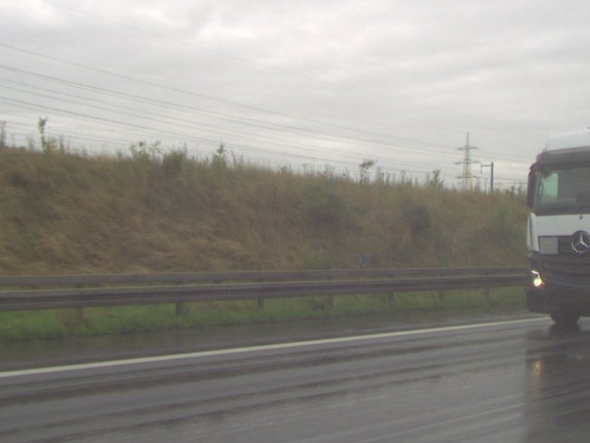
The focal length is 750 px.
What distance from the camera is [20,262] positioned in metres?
15.8

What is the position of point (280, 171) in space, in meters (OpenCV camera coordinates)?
(-0.53, -1.71, 27.07)

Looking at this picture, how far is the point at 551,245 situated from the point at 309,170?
51.3 feet

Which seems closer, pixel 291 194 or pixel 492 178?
pixel 291 194

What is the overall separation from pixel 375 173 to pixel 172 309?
1795cm

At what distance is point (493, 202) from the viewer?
33.1 m

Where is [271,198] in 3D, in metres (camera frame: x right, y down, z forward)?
(-0.75, -0.69, 23.58)

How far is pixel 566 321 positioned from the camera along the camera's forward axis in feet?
49.3

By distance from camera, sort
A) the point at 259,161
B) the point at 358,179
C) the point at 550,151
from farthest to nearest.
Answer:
1. the point at 358,179
2. the point at 259,161
3. the point at 550,151

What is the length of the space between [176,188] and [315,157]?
752cm

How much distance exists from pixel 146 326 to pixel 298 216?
1087cm

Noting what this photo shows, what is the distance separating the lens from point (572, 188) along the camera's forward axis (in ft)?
50.7

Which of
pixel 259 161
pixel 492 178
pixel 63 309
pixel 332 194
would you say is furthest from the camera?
pixel 492 178

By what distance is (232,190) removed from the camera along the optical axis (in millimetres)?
22906

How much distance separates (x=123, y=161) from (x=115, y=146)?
0.59m

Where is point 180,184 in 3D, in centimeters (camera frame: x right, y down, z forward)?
(-333, -104, 2179)

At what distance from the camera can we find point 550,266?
14.3 meters

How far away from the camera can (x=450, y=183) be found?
3472cm

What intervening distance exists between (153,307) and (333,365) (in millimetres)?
5805

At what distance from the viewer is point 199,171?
79.6ft

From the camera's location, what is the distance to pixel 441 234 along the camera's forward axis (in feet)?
87.0

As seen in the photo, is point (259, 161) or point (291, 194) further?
point (259, 161)

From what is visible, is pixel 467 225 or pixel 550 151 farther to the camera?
pixel 467 225
